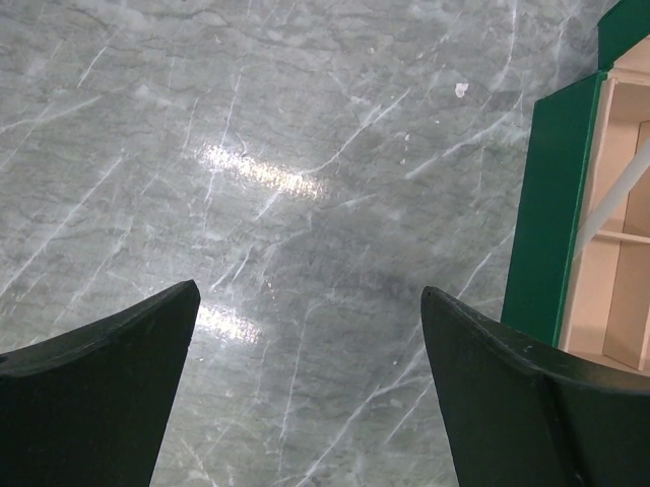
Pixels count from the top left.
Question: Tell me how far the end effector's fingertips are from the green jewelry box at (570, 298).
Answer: 6.1 in

